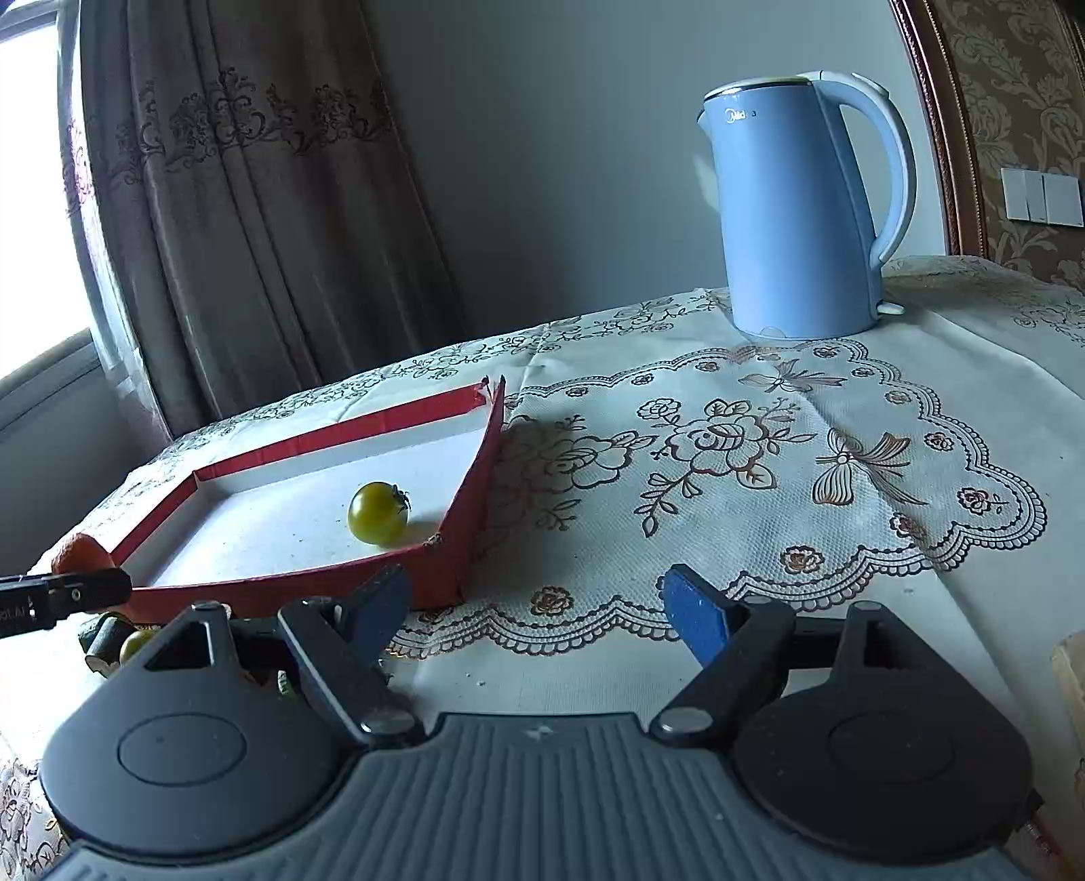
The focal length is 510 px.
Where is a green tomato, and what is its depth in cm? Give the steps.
Location: (378, 509)
Endpoints: (370, 543), (386, 482)
Apparent size = √((386 − 370)² + (543 − 482)²) = 63 px
Physical size ≈ 3.4 cm
Depth = focal length × physical size / apparent size = 510 × 3.4 / 63 = 27.5 cm
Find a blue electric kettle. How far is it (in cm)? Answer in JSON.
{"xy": [804, 252], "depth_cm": 35.3}
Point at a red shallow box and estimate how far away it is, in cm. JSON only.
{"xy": [254, 533], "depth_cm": 33.1}
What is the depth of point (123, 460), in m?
0.80
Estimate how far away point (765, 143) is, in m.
0.33
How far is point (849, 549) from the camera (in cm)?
17.6
